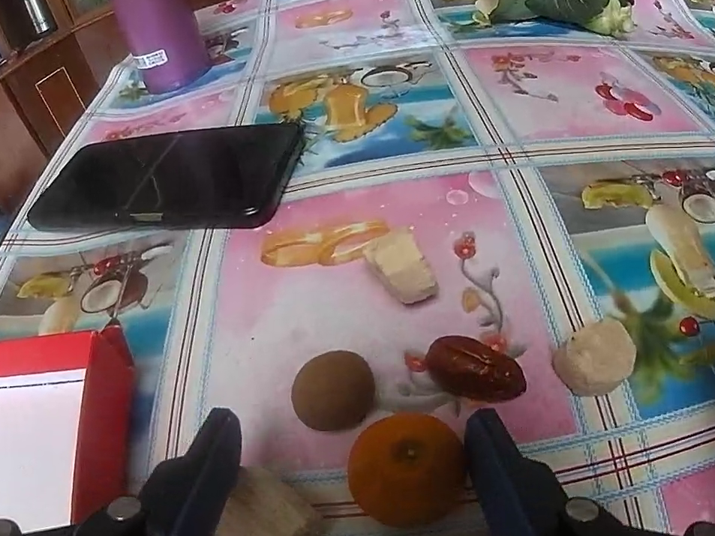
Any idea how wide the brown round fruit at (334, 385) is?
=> I'd put it at 0.025m.
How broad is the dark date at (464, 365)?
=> Roughly 0.017m.
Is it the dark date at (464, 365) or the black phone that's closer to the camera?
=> The nearer one is the dark date.
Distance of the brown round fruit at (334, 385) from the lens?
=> 0.132m, roughly.
